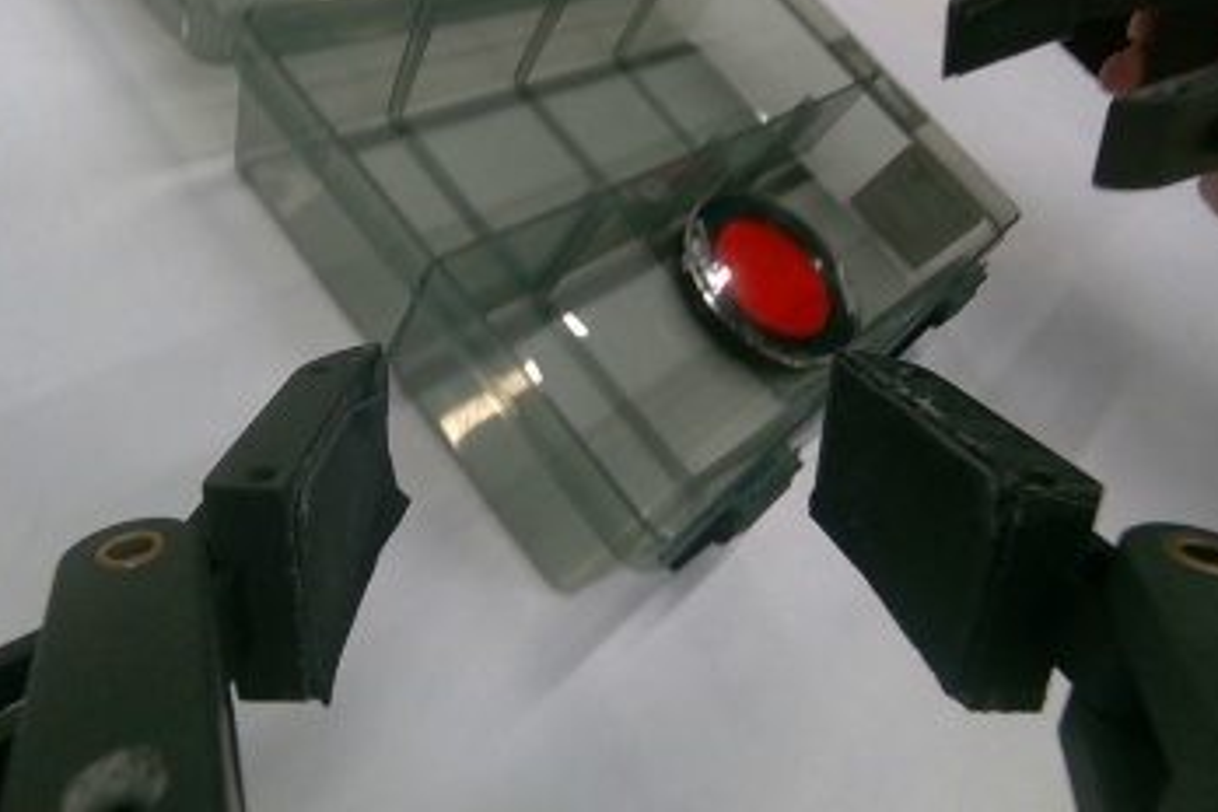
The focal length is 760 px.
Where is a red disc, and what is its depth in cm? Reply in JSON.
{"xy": [778, 285], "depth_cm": 22.1}
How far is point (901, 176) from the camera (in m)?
0.256
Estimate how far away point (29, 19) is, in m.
0.177
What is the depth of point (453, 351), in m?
0.142
